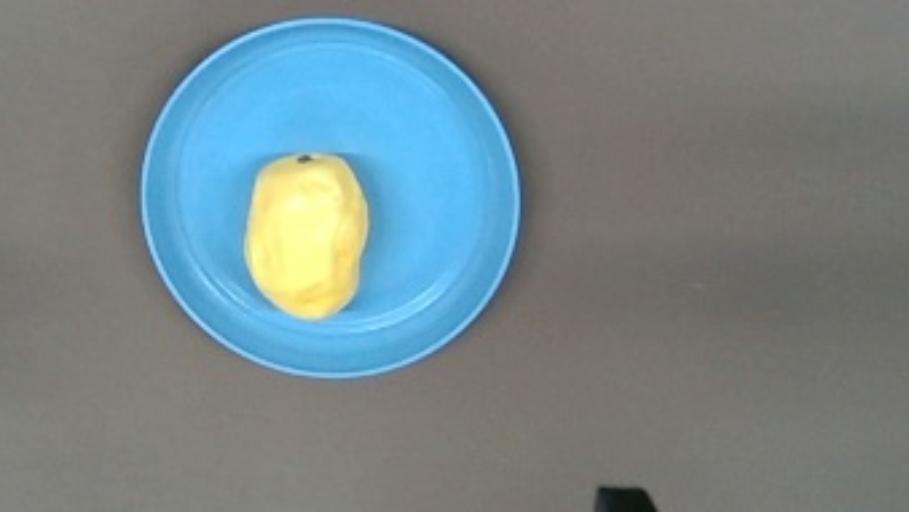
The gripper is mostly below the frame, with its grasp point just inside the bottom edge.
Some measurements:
sideways move needed to align with the blue plate at 344,87 in cm?
0.3 cm to the right
Does the hand have to go higher or lower in its camera image to point at the blue plate at 344,87?
A: down
B: up
B
Are my finger tips less than 18 cm off from the lumpy yellow potato?
A: No
B: Yes
A
